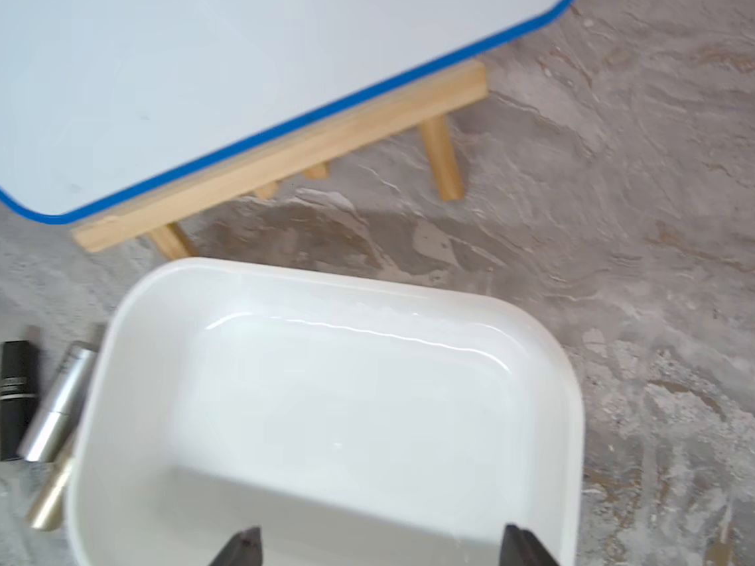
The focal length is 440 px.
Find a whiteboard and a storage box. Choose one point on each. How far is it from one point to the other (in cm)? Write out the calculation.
Whiteboard: at (118, 51), depth ≈ 18.8 cm
Storage box: at (326, 284), depth ≈ 22.5 cm
Difference across the image ≈ 12.3 cm
Depth difference = 22.5 − 18.8 = 3.7 cm
Total distance = √(difference across the image² + depth difference²) = √(12.3² + 3.7²) = 12.8 cm
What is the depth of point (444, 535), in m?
0.245
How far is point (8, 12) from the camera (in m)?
0.173
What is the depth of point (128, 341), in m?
0.251
